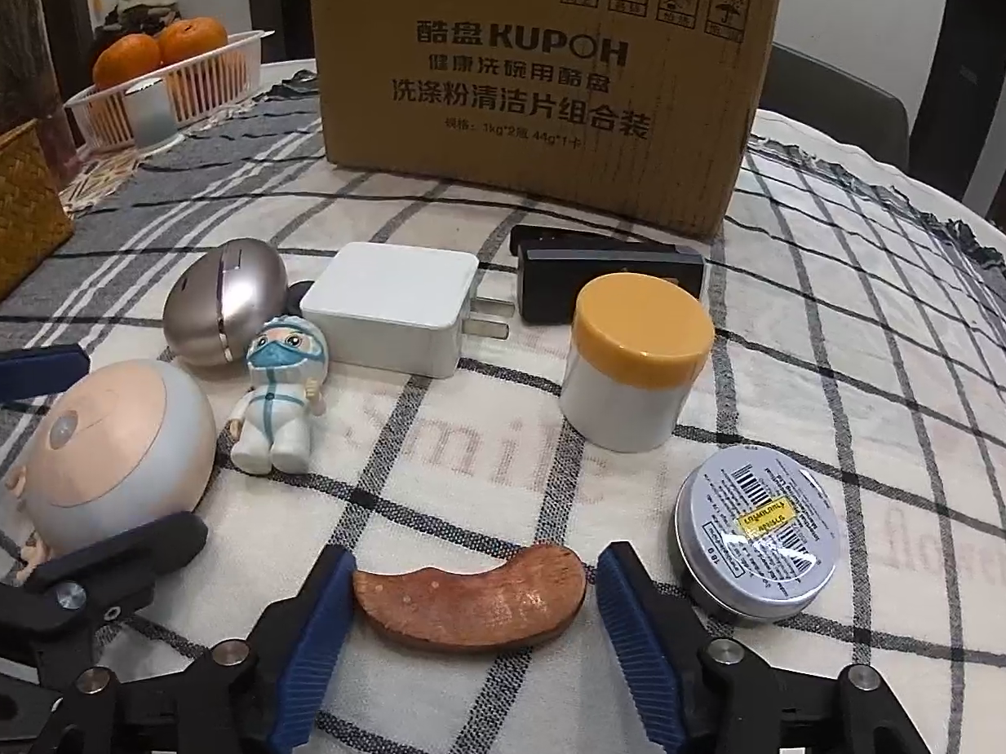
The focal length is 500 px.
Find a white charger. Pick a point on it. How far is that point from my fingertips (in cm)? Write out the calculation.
Where the fingertips would meet: at (479, 563), depth ~ 12.9 cm
White charger: at (387, 306), depth ~ 15.4 cm
Ahead = object depth - fingertip depth = 15.4 - 12.9 = 2.5 cm
Right of the fingertips ~ -2.9 cm
Down from the fingertips ~ -7.4 cm
Distance = sqrt(ahead**2 + right**2 + down**2) = sqrt(2.5**2 + (-2.9)**2 + (-7.4)**2) = 8.3 cm
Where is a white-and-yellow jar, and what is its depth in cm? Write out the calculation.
Position in the image: (641, 336)
Edges: (569, 350), (697, 376)
Apparent size = sqrt((697 - 569)**2 + (376 - 350)**2) = 131 px
Actual size ~ 3.5 cm
Distance from the camera = focal length * actual size / apparent size = 500 * 3.5 / 131 = 13.4 cm
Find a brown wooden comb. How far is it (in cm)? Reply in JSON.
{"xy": [524, 601], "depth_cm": 10.9}
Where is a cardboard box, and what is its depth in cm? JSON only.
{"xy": [573, 63], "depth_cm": 18.2}
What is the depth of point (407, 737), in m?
0.098
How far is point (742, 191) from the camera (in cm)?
28.3
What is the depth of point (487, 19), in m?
0.176
